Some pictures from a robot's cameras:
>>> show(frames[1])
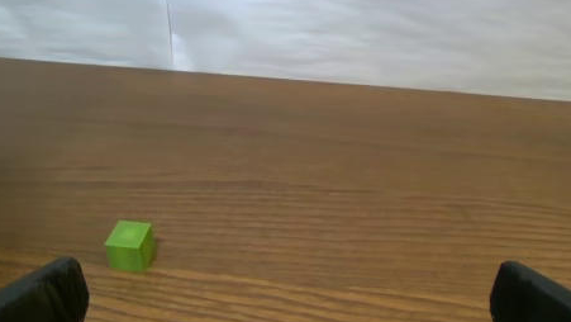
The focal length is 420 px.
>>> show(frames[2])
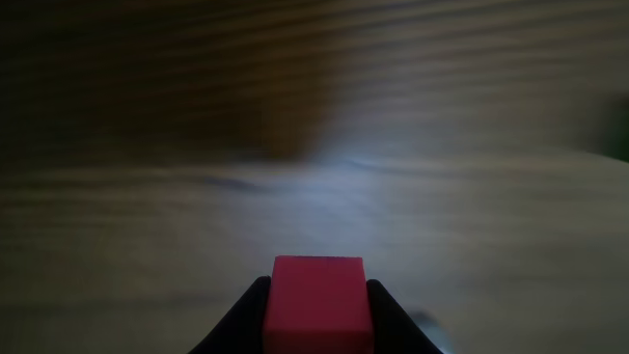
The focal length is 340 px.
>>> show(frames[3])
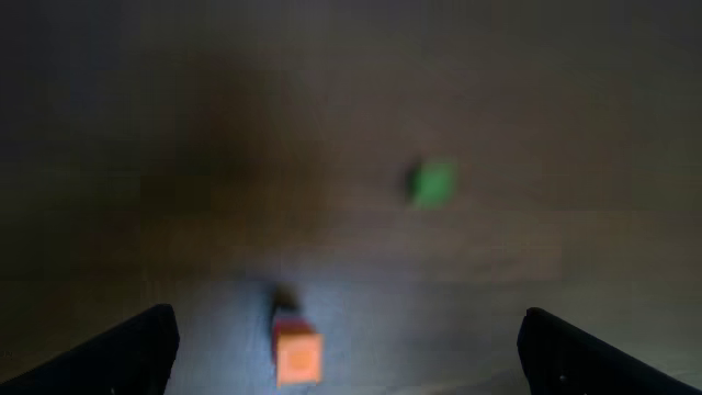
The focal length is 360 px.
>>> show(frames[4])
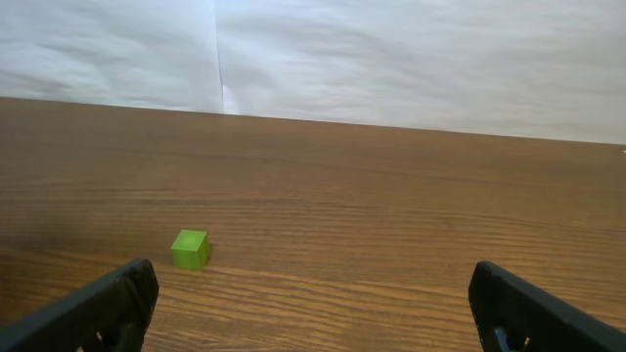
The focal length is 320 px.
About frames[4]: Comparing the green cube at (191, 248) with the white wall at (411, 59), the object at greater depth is the white wall.
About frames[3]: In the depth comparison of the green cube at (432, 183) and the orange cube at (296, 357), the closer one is the orange cube.
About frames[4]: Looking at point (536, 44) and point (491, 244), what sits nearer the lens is point (491, 244).
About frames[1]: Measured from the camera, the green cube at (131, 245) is 30.2 cm away.
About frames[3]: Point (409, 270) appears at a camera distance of 31.4 cm.
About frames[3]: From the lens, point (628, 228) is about 38.9 cm away.
